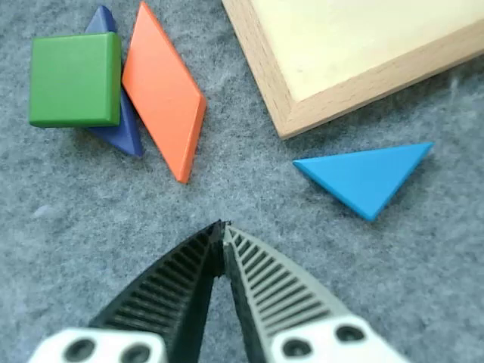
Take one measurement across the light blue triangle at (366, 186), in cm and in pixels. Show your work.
Real span ≈ 2.3 cm
Edge pixels: (362, 151), (371, 220)
Span in pixels = √((371 − 362)² + (220 − 151)²) = 70 px
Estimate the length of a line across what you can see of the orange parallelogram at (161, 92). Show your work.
Real span ≈ 2.5 cm
Edge pixels: (135, 108), (191, 76)
Span in pixels = √((191 − 135)² + (108 − 76)²) = 64 px
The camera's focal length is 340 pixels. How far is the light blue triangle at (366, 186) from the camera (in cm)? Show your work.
Distance from the camera = focal length × real span / span in pixels = 340 × 2.3 / 70 = 11.2 cm
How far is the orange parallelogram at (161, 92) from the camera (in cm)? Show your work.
Distance from the camera = focal length × real span / span in pixels = 340 × 2.5 / 64 = 13.3 cm
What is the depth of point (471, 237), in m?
0.11
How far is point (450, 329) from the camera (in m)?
0.11
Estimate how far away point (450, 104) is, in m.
0.12
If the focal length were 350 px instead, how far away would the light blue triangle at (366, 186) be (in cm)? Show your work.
Distance from the camera = focal length × real span / span in pixels = 350 × 2.3 / 70 = 11.5 cm
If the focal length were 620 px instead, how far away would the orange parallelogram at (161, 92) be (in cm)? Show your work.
Distance from the camera = focal length × real span / span in pixels = 620 × 2.5 / 64 = 24.2 cm
